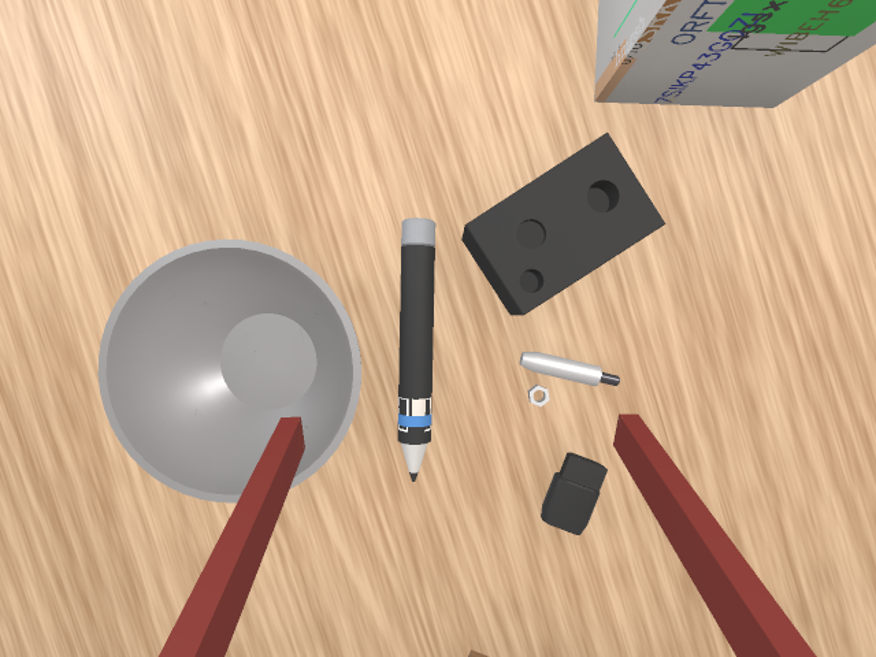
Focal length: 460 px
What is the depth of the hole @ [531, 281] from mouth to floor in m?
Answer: 0.012
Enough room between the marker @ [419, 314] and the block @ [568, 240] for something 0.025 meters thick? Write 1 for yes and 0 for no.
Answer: 0
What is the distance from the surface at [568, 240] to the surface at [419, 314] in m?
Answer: 0.076
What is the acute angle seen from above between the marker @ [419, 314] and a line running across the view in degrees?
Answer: 89
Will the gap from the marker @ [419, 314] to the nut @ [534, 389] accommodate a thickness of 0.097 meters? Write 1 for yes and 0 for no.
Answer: 0
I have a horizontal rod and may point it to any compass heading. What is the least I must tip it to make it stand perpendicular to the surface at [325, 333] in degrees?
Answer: 41
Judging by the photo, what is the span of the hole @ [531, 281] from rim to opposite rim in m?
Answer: 0.010
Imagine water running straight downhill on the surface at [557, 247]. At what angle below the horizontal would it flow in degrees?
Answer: 0
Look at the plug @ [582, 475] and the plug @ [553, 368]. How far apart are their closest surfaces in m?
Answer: 0.036
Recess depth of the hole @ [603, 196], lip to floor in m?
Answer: 0.012
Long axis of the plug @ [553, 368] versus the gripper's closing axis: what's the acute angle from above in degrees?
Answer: 14
